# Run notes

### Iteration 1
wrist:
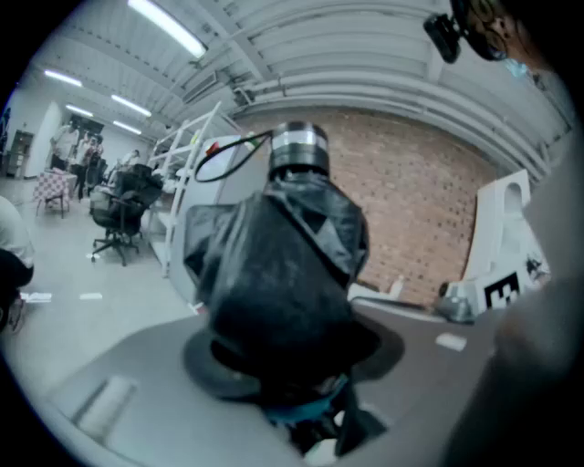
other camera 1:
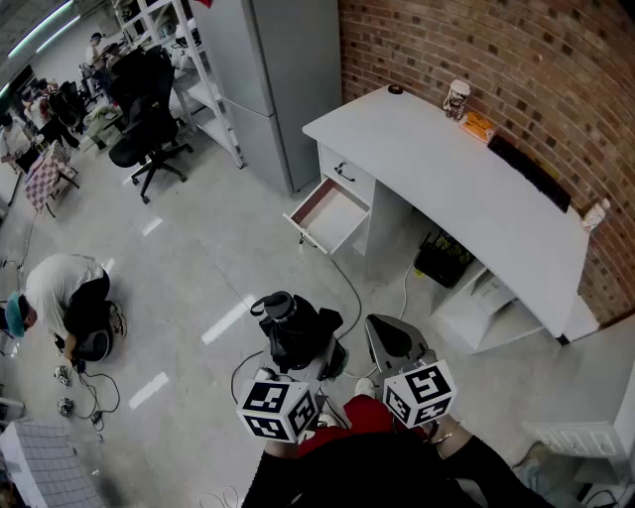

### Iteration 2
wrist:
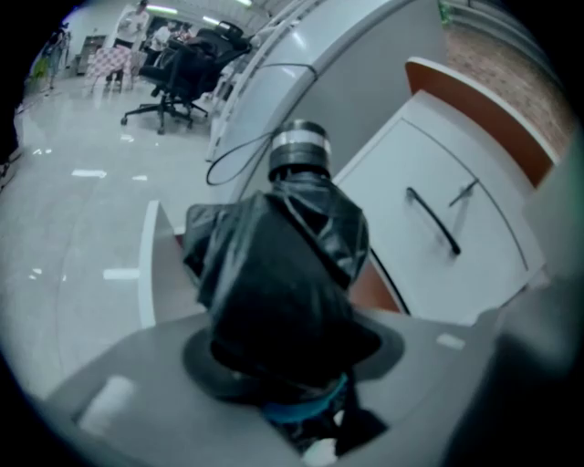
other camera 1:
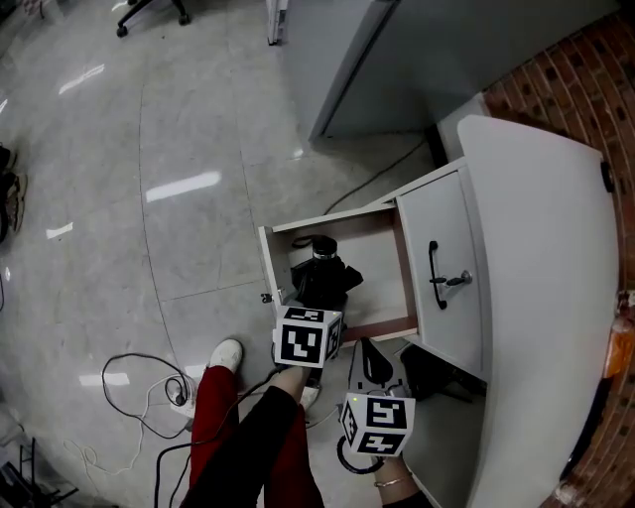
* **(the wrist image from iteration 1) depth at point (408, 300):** 34.6 inches
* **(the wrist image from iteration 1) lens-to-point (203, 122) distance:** 47.5 inches
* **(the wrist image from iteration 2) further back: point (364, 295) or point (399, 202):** point (364, 295)
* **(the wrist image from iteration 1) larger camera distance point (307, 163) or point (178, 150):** point (178, 150)
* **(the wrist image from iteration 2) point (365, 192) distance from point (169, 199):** 31.2 inches
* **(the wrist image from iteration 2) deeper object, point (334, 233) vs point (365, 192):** point (365, 192)
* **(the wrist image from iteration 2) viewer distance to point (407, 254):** 6.4 inches
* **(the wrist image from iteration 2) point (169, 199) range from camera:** 20.7 inches
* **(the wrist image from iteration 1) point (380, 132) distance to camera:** 41.0 inches
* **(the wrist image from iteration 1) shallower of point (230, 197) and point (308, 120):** point (230, 197)
